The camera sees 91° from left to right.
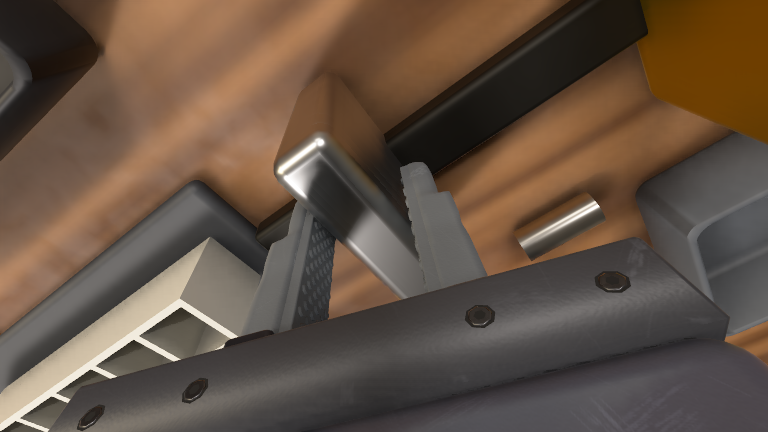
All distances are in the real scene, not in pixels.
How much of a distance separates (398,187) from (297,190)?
0.050m

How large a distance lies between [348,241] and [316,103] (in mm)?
54

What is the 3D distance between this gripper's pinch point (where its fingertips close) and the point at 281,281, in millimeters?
59

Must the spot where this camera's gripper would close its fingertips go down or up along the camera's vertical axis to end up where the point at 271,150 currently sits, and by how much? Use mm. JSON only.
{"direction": "up", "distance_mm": 30}

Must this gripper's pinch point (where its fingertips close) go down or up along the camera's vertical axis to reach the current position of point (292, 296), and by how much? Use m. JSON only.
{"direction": "down", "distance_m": 0.028}

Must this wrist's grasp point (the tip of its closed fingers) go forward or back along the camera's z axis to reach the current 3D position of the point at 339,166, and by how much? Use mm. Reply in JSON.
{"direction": "back", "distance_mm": 35}

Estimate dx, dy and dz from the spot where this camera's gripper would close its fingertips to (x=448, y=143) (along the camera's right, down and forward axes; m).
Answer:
(0.041, -0.031, 0.041)

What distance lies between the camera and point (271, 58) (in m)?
0.184

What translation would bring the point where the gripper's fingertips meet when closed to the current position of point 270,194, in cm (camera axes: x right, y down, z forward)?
(-6.0, -0.6, 6.9)

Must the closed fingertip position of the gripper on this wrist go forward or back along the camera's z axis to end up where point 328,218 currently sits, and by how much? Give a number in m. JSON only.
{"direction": "back", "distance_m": 0.025}

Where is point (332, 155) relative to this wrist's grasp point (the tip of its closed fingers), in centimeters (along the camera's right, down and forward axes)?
(-0.9, -1.2, -3.7)

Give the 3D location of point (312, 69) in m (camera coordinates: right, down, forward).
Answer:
(-0.036, -0.073, 0.188)

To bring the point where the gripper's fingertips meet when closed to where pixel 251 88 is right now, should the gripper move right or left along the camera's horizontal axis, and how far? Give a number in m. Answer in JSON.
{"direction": "left", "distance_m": 0.060}

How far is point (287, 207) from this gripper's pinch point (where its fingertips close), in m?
0.080

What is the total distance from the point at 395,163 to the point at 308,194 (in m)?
0.072

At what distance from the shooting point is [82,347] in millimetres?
227

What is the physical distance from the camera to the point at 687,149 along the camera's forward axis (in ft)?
0.762

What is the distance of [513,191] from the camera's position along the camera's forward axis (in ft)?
0.781

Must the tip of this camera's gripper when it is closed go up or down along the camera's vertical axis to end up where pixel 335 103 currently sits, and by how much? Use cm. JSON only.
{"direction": "up", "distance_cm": 3.7}

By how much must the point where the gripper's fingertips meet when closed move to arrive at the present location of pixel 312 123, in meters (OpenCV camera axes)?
(-0.017, -0.024, -0.030)
